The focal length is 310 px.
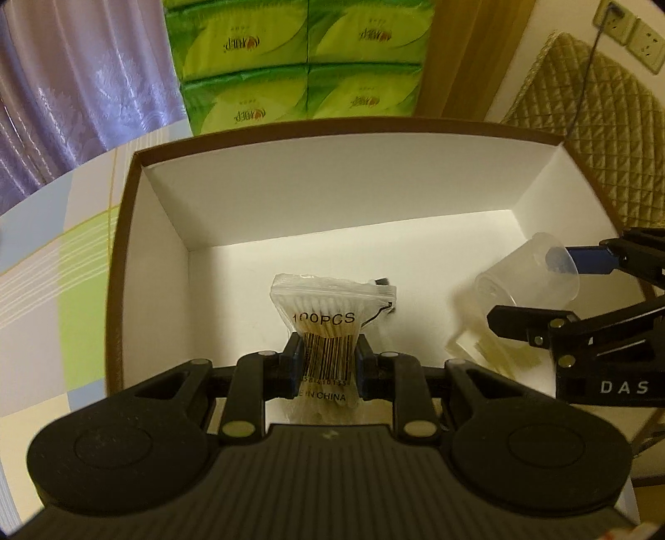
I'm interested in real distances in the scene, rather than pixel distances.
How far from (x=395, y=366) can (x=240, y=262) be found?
0.186 m

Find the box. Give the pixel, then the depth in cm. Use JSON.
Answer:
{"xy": [332, 232], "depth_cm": 27.1}

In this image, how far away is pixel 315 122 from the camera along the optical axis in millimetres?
172

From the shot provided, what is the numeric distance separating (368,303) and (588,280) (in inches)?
8.62

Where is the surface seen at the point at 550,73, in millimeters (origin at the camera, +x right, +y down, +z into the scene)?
(446, -390, 416)

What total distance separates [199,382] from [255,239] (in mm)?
189

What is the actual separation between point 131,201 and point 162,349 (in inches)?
3.35

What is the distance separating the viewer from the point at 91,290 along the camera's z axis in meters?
0.226

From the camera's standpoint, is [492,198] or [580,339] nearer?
[580,339]

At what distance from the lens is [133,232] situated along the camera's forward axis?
141 millimetres

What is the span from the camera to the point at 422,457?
0.051 m

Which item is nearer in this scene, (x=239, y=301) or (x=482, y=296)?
(x=482, y=296)

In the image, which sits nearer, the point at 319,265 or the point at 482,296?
the point at 482,296

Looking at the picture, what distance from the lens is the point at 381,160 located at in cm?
20.7

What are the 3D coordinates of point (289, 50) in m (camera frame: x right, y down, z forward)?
(-0.039, -0.209, 0.246)

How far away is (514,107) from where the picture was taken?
1.760 ft

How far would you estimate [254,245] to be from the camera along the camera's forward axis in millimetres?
259

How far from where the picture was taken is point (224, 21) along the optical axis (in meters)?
0.202
